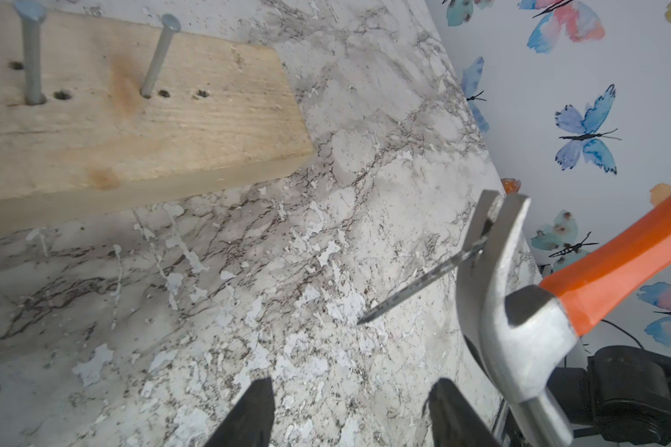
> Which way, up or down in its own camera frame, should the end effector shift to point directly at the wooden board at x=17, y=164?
Go up.
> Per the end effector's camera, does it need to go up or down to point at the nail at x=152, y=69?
Up.
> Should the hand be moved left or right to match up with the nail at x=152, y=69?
Left, no doubt.
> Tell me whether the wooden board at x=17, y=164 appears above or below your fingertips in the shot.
In the shot, the wooden board at x=17, y=164 is above the fingertips.
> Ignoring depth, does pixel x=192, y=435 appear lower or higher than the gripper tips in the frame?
In the frame, pixel x=192, y=435 appears lower than the gripper tips.
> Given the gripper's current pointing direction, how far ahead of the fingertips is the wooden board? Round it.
5 centimeters from the fingertips.
